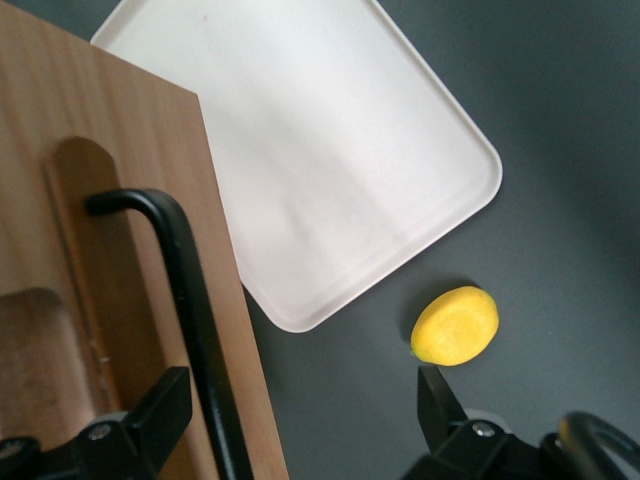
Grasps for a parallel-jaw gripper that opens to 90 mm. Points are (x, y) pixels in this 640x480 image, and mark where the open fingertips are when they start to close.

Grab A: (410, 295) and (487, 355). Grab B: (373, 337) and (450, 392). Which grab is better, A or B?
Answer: A

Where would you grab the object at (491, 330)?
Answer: [[428, 280], [474, 360]]

